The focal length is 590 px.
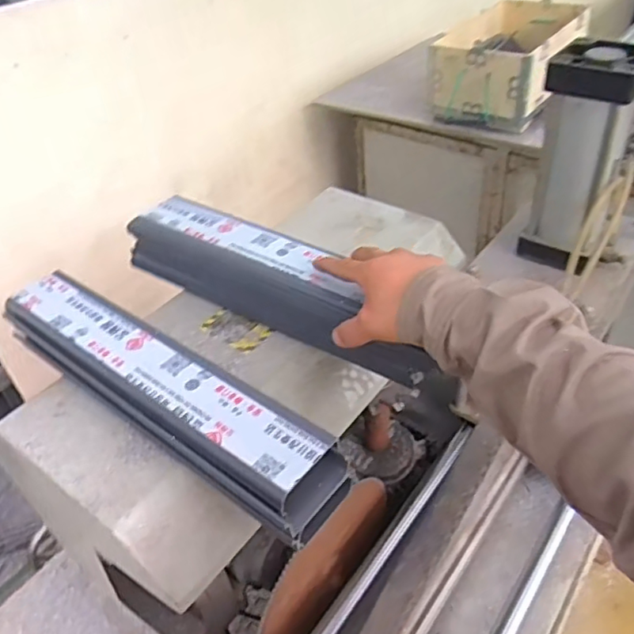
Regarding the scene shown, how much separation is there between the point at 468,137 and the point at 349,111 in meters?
0.402

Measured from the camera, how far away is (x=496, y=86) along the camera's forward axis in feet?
4.514

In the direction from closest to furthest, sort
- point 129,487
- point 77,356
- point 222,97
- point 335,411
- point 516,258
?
point 129,487 → point 77,356 → point 335,411 → point 516,258 → point 222,97

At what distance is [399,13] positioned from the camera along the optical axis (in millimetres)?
1928

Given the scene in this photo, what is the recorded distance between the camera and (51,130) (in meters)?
1.239

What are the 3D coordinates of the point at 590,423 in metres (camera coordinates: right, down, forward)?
(0.175, 0.068, 0.372)

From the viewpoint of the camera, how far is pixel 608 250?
0.748 m

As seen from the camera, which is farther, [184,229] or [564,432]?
[184,229]

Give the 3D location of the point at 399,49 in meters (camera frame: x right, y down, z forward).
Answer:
(0.280, -0.909, 2.000)

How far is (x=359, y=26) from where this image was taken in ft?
5.902

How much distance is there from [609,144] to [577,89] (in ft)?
0.241

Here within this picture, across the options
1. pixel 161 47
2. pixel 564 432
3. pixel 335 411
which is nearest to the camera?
pixel 564 432

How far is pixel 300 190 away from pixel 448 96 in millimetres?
561

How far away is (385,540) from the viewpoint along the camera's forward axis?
0.830m

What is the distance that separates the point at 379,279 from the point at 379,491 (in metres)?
0.471

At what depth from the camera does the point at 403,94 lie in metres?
1.564

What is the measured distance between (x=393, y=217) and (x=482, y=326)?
1.399ft

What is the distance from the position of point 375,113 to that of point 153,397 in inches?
53.03

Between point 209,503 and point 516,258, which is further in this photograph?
point 516,258

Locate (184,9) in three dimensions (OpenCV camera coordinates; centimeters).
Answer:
(-30.8, -71.7, 138.7)

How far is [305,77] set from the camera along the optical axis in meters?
1.715

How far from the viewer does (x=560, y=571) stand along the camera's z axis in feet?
2.719

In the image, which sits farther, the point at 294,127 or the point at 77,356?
the point at 294,127
